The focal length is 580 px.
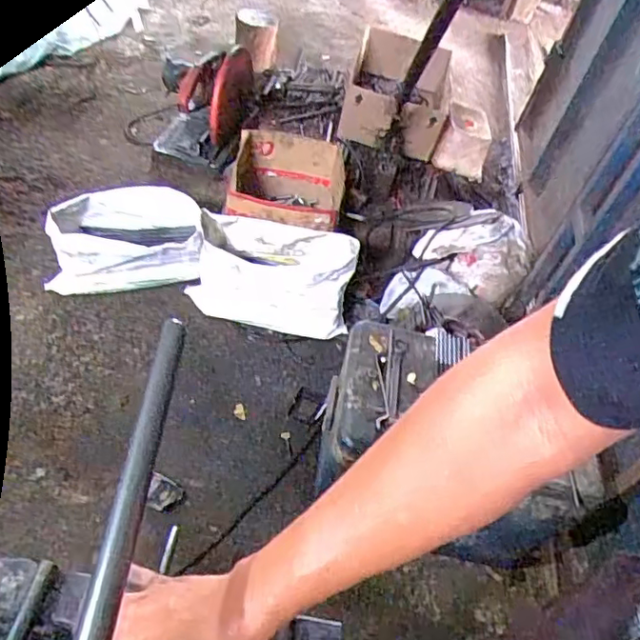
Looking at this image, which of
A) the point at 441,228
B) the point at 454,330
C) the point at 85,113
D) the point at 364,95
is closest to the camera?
the point at 454,330

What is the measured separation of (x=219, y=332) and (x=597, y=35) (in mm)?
1458

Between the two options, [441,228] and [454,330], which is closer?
[454,330]

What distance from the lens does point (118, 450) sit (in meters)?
1.307

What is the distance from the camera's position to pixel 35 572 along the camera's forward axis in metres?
0.489

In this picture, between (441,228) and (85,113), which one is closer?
(441,228)

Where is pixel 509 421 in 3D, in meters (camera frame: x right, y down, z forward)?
(0.103, 0.055, 0.316)

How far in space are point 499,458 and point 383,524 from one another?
0.078m

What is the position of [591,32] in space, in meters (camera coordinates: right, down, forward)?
(0.835, -0.881, 1.774)

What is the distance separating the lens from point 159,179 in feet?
6.773

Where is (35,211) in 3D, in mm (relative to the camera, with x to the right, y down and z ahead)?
(-906, -345, 1843)

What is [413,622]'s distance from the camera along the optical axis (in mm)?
536

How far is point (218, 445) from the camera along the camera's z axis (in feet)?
4.558

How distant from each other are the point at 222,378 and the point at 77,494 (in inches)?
17.26

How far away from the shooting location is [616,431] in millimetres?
296

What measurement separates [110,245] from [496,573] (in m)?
1.288

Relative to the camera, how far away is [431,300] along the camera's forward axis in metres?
1.465

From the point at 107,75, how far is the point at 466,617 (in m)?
2.699

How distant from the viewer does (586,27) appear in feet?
5.822

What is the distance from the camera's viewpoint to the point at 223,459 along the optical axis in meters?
1.365

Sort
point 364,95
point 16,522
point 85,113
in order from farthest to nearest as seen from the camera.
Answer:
1. point 85,113
2. point 364,95
3. point 16,522

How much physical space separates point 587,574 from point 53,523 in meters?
1.084
